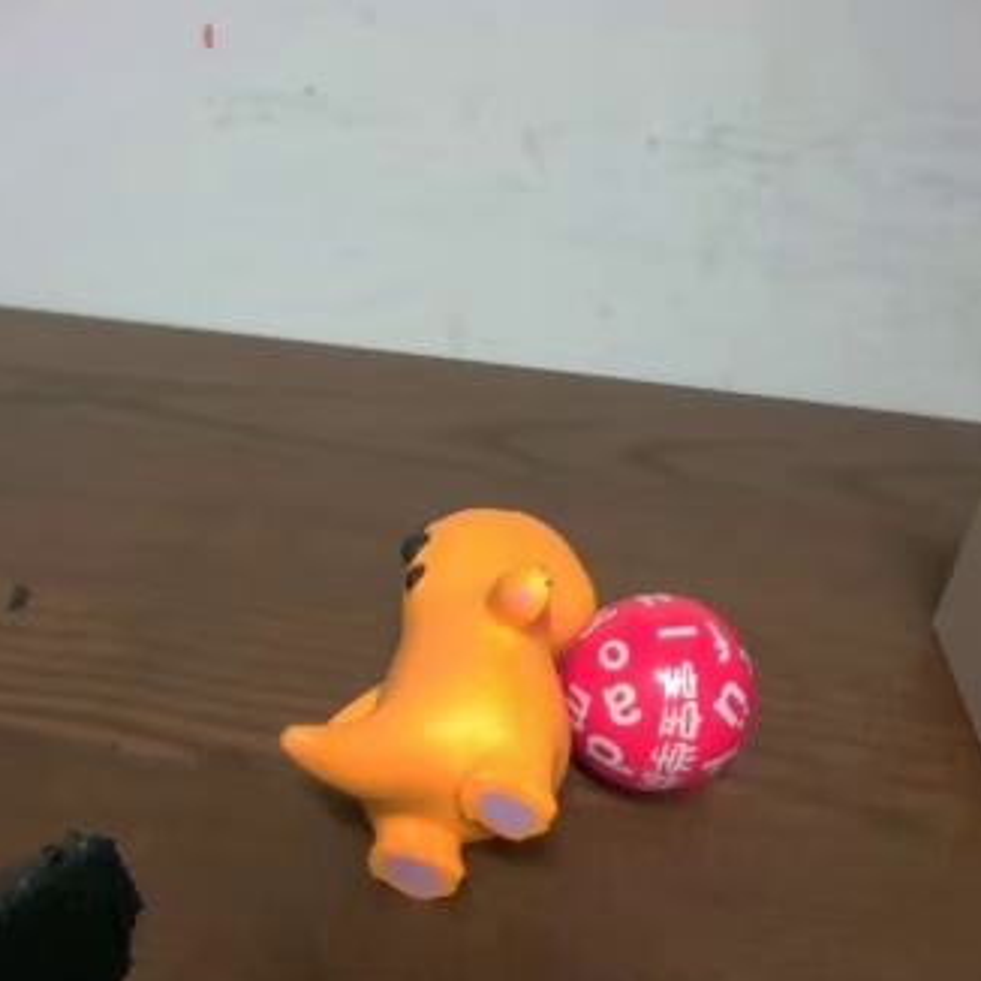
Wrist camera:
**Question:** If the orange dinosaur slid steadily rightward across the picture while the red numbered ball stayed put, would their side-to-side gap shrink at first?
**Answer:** Yes.

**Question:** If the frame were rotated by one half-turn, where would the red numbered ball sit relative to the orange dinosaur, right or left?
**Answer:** Left.

